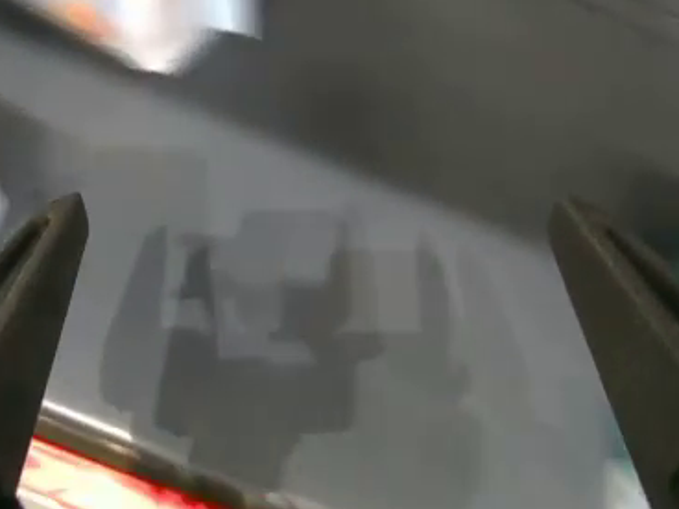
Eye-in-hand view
Of the spot at column 292, row 498 and the spot at column 327, row 218, which lies nearer to the camera? spot at column 292, row 498
Of the spot at column 270, row 458 and the spot at column 279, row 115, which lies nearer to the camera? spot at column 270, row 458
Can you tell how far the spot at column 259, row 209 is from the camera? In cm, please. Digits only. 23.9
Please determine how far apart the spot at column 279, row 115 and the spot at column 464, row 213 are. In cm, please. Digits only. 9.0
Tell me the distance between the camera and the spot at column 464, row 213. In cm, please. Digits only. 26.6
